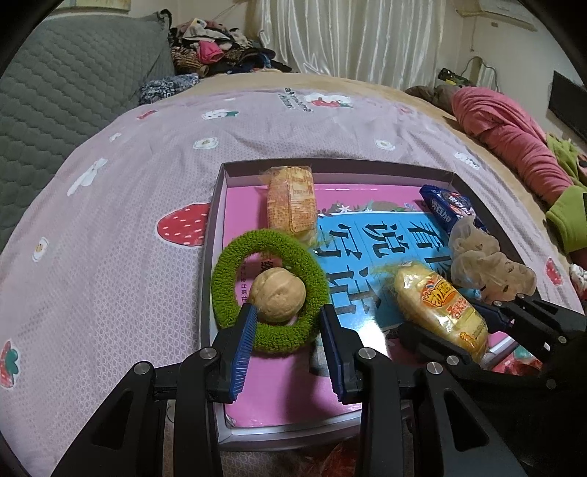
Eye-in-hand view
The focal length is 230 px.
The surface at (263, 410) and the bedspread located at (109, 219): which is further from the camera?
the bedspread located at (109, 219)

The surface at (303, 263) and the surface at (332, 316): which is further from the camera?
the surface at (303, 263)

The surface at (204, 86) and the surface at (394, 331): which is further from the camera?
the surface at (204, 86)

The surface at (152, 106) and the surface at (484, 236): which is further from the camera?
the surface at (152, 106)

